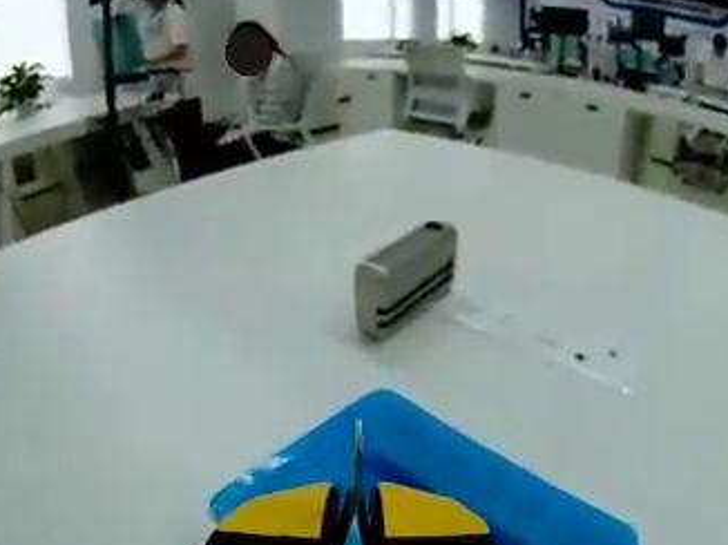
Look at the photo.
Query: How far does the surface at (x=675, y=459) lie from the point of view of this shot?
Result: 0.25 m.
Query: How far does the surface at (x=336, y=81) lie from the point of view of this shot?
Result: 3.49 m.
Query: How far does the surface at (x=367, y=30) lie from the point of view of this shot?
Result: 5.18 m.
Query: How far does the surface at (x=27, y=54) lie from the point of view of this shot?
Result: 3.10 m.
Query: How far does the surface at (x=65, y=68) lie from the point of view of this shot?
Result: 3.43 m.
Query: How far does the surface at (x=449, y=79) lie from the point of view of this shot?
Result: 2.70 m.
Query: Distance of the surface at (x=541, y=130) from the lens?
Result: 2.42 m.
